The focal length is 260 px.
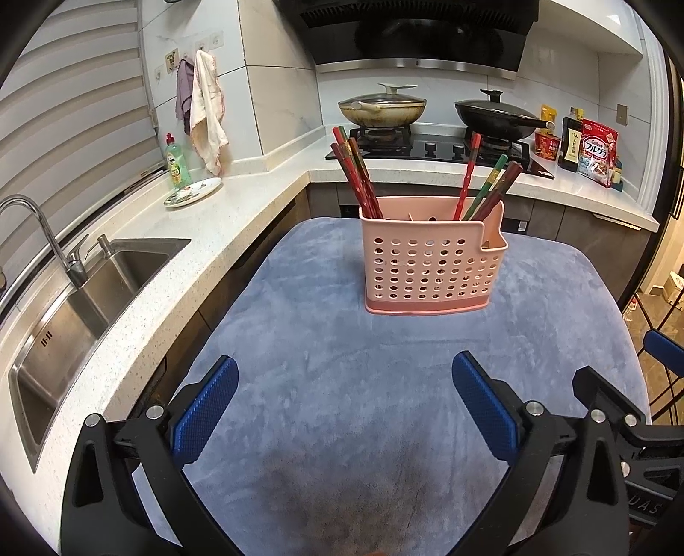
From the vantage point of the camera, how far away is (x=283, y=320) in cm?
36.5

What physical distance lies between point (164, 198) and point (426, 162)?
2.988 ft

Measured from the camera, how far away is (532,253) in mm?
429

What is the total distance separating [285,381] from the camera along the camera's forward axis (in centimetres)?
29.1

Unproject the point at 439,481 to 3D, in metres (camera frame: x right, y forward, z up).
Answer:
(0.094, 0.185, -0.198)

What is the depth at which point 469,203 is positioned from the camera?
303 mm

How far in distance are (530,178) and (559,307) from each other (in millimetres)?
482

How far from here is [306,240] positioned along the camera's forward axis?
0.522 metres

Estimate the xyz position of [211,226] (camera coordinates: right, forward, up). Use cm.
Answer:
(-28.2, 51.0, 11.1)

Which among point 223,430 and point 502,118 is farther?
point 502,118

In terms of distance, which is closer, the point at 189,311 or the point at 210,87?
the point at 189,311

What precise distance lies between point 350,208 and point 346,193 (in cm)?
5.3

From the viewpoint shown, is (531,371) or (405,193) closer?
(531,371)

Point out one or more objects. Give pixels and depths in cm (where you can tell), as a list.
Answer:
- white counter (167, 288): 35.7 cm
- grey-blue cloth (342, 385): 28.2 cm
- soap bottle (178, 161): 74.4 cm
- steel sink (81, 300)
- plate (193, 193): 69.7 cm
- pink perforated utensil holder (430, 267): 30.0 cm

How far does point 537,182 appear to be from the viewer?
570 millimetres

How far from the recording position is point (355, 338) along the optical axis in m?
0.332

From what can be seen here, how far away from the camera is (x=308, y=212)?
0.806 m

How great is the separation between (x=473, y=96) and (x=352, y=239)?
995 mm
